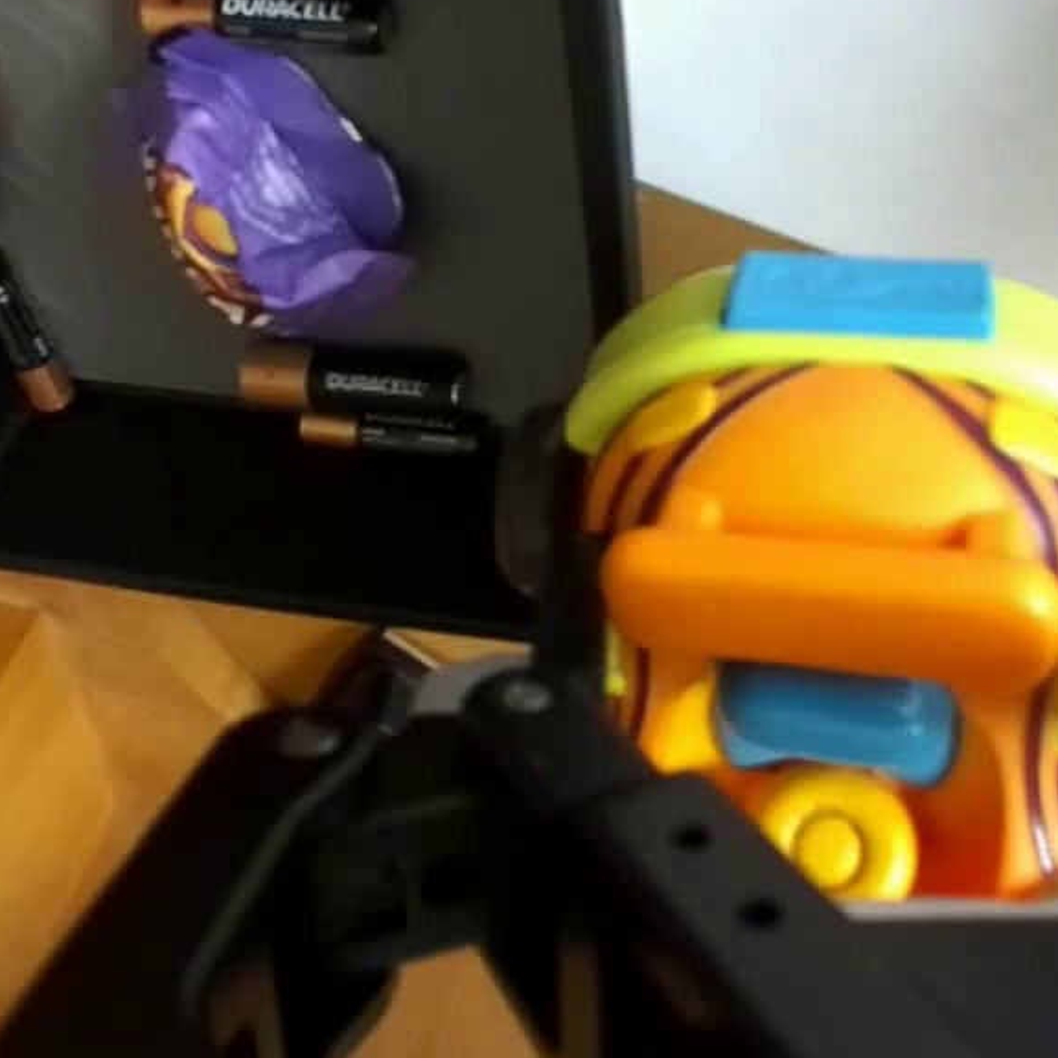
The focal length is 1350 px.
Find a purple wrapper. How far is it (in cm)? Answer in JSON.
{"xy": [273, 190], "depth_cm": 24.2}
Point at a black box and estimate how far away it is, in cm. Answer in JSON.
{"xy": [159, 488], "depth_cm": 30.8}
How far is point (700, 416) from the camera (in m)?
0.152
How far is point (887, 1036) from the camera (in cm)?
7.4
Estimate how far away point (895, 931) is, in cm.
9.4
